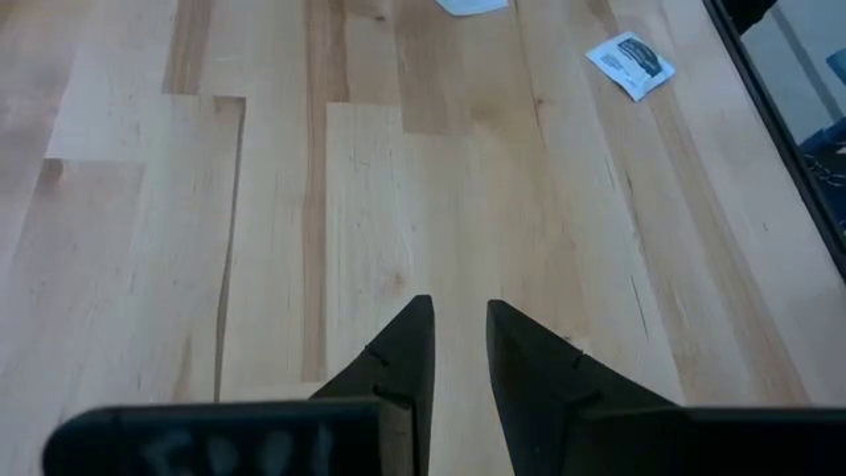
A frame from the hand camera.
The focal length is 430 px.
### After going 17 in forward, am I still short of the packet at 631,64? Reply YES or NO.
NO

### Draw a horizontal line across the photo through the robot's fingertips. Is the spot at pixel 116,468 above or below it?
In the photo, the spot at pixel 116,468 is below the robot's fingertips.

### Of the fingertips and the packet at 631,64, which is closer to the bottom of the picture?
The fingertips are closer to the bottom edge than the packet at 631,64.

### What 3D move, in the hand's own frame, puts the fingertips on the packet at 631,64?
The fingertips will meet the packet at 631,64 after a gripper-frame move of 13.8 cm right, 7.1 cm up and 23.8 cm forward.

